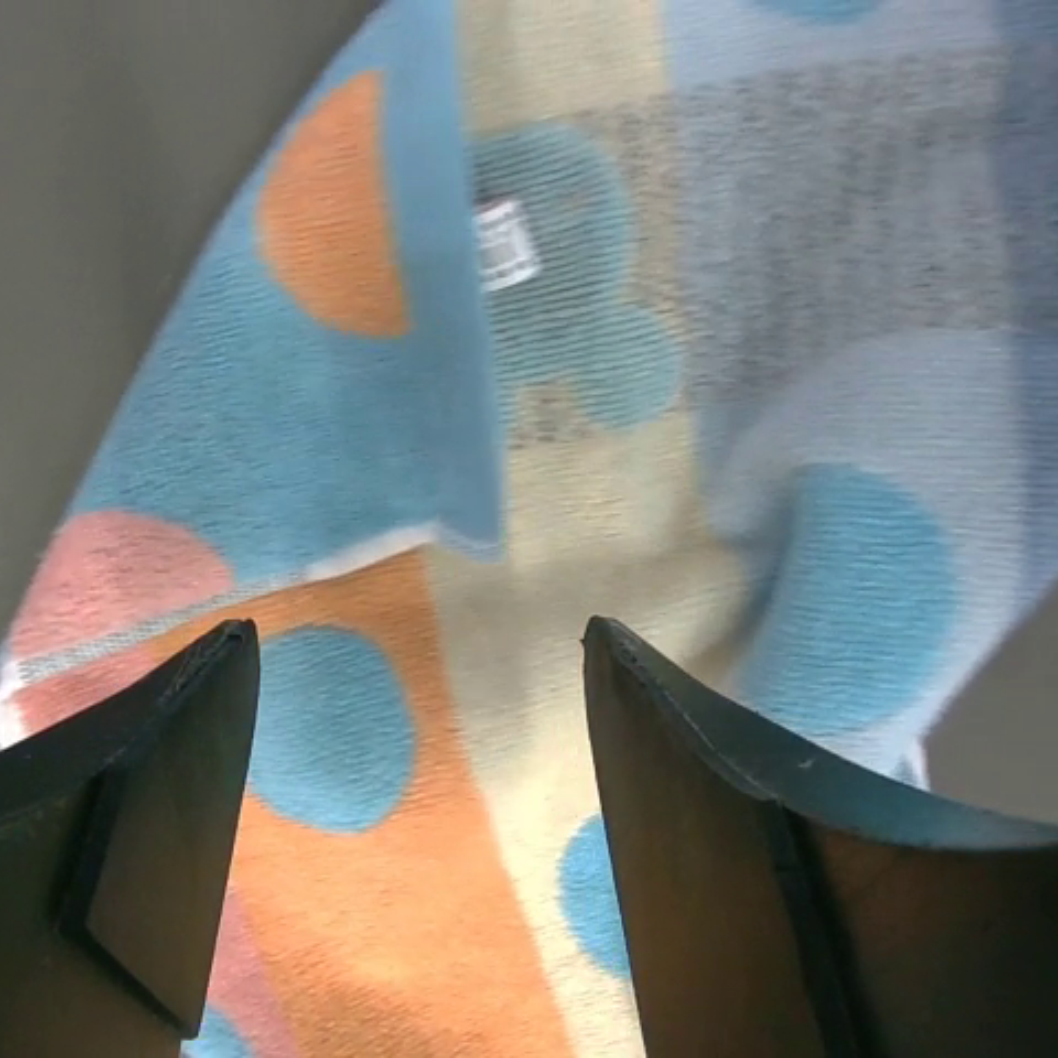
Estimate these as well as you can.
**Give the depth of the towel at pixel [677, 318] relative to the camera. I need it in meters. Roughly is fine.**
Roughly 0.17 m.

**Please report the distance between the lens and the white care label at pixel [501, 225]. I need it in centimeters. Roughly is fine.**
That's 16 cm.

